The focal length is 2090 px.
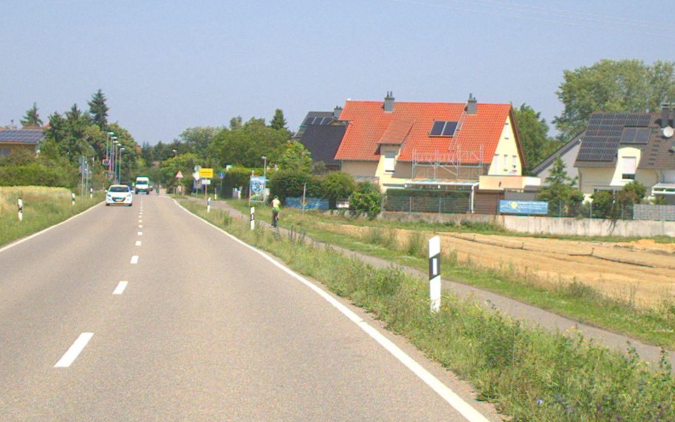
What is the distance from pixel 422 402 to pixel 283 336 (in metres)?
6.43

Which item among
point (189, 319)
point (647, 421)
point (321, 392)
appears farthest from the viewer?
point (189, 319)

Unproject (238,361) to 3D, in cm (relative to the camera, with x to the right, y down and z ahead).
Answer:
(-88, 132, 1845)

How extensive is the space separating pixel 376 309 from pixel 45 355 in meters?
8.74

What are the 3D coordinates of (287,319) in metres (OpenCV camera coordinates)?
(-0.58, 1.25, 24.27)

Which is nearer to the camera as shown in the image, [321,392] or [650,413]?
[650,413]

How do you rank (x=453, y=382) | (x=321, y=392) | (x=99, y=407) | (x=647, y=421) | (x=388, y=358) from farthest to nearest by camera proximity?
(x=388, y=358) > (x=453, y=382) > (x=321, y=392) > (x=99, y=407) > (x=647, y=421)

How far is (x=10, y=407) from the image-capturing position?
47.2ft

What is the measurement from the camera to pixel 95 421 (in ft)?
44.6

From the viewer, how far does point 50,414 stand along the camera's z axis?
1388 centimetres

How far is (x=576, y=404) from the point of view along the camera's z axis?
12939mm

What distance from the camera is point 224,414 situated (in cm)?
1407

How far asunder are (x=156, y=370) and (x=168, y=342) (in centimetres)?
300

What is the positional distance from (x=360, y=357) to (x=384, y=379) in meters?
2.12

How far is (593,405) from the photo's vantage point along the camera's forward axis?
1351cm

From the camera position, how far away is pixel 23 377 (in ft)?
54.5

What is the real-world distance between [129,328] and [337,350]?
326cm

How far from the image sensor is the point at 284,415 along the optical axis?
14185 mm

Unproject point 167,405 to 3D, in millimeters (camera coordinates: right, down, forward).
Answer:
(-1186, 1350, 14636)

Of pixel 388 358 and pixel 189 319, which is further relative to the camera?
pixel 189 319

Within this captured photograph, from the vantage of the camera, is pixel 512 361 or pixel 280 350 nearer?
pixel 512 361

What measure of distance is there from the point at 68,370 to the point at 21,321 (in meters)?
5.99

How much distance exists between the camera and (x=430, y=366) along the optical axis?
18.4 metres
